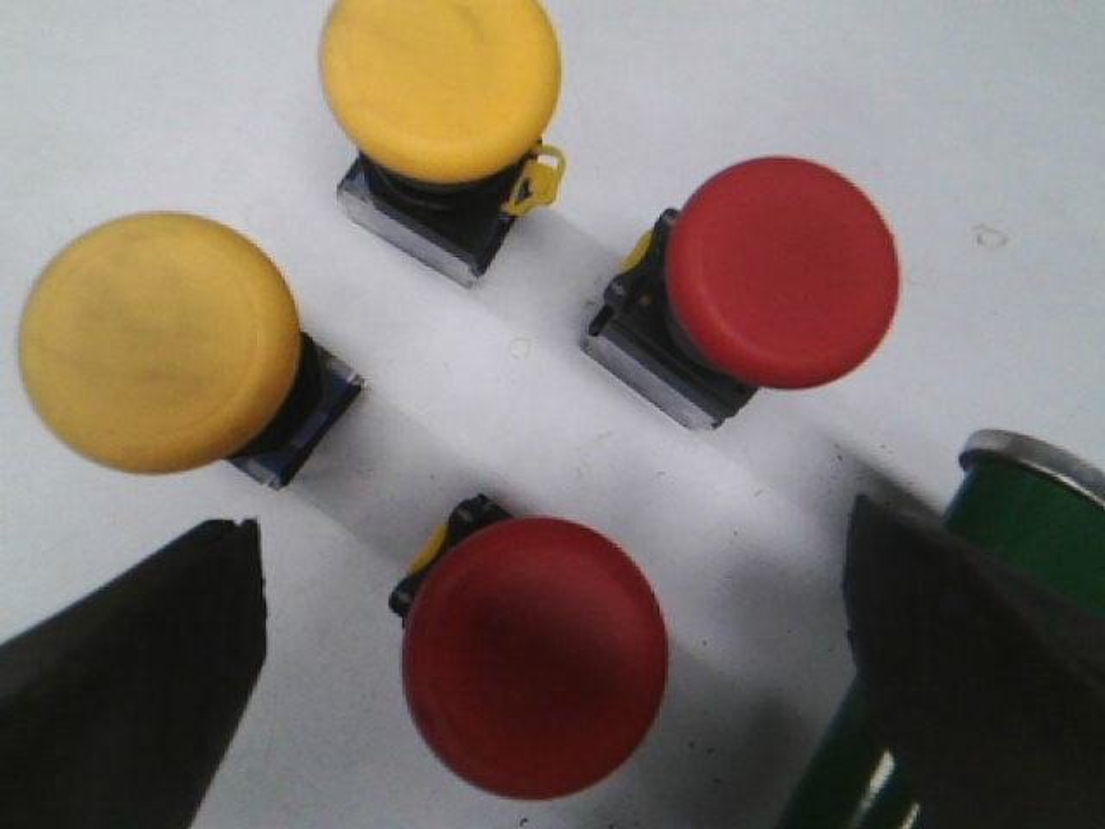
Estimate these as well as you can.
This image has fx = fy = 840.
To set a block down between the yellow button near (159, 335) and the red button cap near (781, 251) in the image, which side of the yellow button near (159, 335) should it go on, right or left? Right.
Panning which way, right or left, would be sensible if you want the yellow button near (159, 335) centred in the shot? Left.
